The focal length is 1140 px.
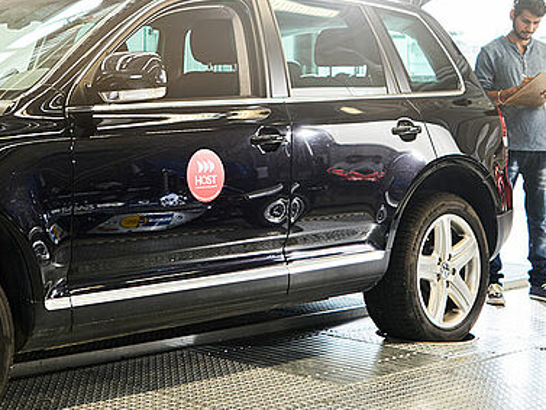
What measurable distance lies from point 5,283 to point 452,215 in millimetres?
2248

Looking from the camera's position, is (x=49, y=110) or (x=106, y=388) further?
(x=106, y=388)

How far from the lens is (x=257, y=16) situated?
4.17 meters

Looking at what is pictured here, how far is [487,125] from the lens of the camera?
510cm

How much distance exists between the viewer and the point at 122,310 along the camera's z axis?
3.55m

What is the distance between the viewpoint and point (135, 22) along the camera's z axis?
3.70 m

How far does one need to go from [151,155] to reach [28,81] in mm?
459

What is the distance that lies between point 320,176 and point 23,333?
1.35 metres

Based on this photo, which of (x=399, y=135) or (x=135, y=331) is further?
(x=399, y=135)

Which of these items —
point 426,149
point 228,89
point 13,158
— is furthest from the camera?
point 426,149

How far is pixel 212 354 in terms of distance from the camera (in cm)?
467

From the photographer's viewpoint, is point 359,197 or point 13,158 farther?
point 359,197

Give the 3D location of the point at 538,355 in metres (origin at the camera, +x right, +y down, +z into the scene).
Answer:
(1.06, 0.60, 4.94)

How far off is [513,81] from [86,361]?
2.97m

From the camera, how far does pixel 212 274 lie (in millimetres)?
3832

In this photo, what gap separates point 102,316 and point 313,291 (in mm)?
1028

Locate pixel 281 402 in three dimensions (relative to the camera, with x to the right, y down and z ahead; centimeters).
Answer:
(2, 67, 401)

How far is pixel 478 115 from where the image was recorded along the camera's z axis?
199 inches

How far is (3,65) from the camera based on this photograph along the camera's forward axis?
3609mm

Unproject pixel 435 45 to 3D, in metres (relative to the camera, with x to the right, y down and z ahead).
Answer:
(0.69, -0.69, 5.07)

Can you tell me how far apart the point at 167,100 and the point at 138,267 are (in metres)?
0.57

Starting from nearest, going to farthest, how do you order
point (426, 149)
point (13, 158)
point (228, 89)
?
point (13, 158) → point (228, 89) → point (426, 149)

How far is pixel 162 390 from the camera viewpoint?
4082 millimetres
